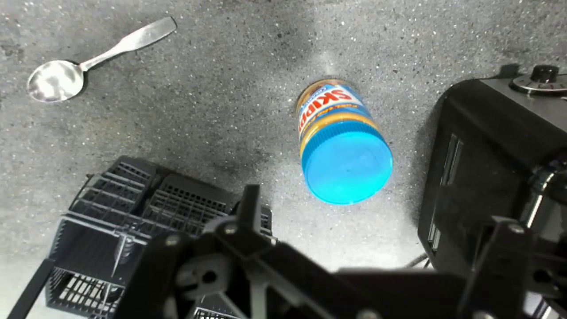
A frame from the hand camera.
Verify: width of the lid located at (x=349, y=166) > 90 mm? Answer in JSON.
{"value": false}
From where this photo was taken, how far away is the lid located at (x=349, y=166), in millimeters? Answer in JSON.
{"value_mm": 254}
